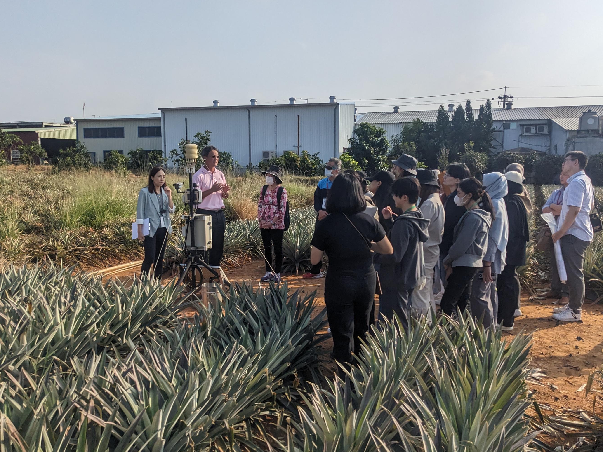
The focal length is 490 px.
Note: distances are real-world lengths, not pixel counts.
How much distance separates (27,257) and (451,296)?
6.07 m

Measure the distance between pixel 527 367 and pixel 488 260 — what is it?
115 cm

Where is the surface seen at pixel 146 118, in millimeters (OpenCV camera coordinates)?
(-13646, -9444, 42848)

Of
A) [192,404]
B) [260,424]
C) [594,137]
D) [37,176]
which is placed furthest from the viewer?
[594,137]

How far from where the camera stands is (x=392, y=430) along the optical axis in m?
2.51

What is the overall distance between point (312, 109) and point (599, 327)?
108ft

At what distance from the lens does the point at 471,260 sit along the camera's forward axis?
165 inches

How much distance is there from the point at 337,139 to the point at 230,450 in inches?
1347

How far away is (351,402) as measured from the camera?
268 centimetres

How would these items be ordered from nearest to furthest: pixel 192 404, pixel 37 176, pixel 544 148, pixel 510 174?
1. pixel 192 404
2. pixel 510 174
3. pixel 37 176
4. pixel 544 148

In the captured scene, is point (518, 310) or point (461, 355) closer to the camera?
point (461, 355)

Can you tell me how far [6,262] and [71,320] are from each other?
3897mm

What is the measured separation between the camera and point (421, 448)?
229cm

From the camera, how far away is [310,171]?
29932mm

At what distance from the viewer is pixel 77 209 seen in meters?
8.96

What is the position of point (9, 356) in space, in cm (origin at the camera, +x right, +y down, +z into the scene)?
(-179, 80, 298)

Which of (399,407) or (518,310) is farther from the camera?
(518,310)

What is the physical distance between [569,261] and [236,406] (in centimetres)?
418

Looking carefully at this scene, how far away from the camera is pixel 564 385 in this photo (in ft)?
13.0

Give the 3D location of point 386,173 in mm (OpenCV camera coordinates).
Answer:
(912, -564, 5300)

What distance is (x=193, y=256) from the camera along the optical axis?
5758 millimetres

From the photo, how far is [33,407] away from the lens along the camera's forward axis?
234 cm

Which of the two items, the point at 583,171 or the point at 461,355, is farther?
the point at 583,171
